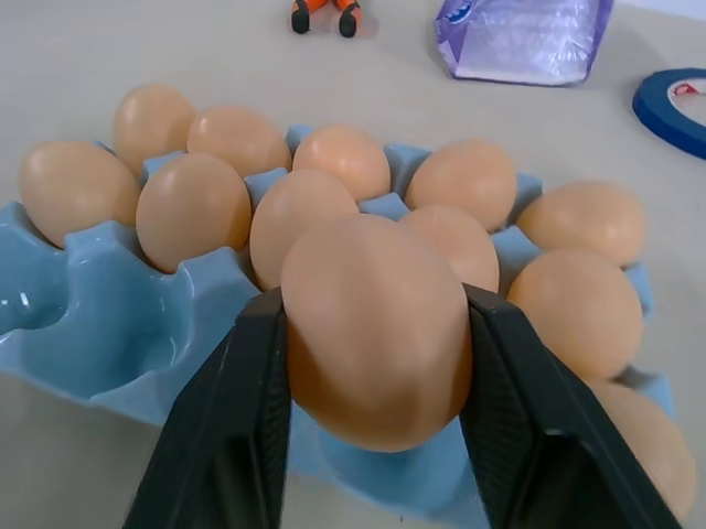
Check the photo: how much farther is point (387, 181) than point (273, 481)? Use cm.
12.5
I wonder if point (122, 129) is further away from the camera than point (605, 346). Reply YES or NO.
YES.
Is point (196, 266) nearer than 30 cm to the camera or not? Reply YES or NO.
YES.
